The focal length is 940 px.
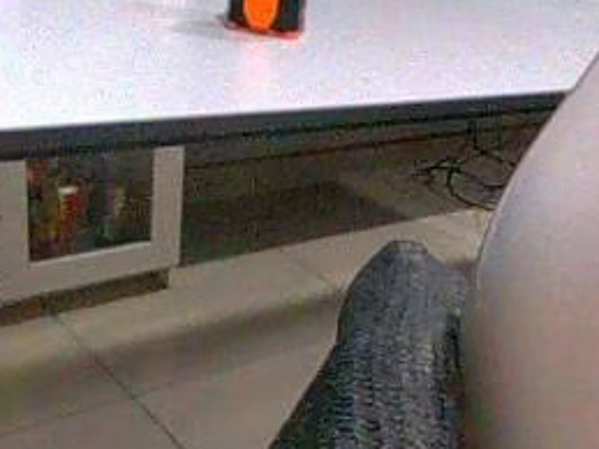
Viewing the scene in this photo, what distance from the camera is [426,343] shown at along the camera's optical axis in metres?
0.07

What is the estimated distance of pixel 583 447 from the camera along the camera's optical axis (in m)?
0.07

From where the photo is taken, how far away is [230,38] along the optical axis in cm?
90.6

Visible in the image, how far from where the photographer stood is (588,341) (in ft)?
0.21

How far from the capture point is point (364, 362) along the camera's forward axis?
0.228ft

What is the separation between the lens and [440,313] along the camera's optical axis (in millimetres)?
77

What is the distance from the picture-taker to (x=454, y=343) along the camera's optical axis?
74 mm

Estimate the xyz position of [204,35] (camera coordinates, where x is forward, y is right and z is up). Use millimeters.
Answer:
(906, -85, 176)

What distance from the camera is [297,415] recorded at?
6.9cm

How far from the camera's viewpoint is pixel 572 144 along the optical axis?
0.224 feet
